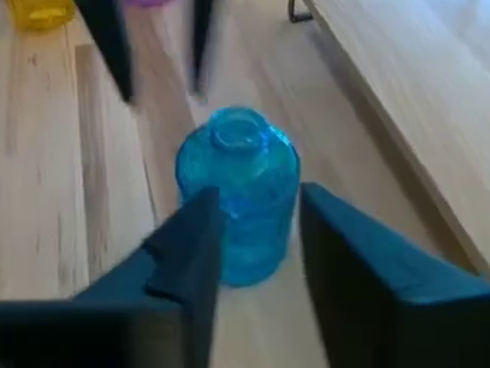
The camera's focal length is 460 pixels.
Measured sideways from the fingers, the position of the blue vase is 0.1 centimetres left.
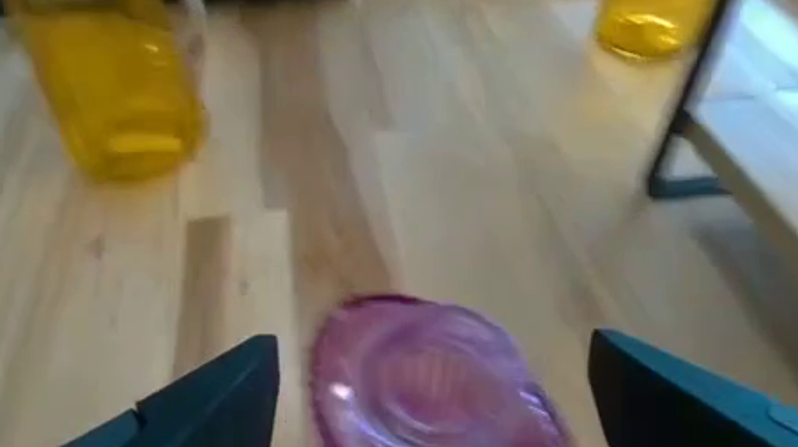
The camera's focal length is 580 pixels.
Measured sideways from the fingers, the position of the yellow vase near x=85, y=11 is 12.7 centimetres left.
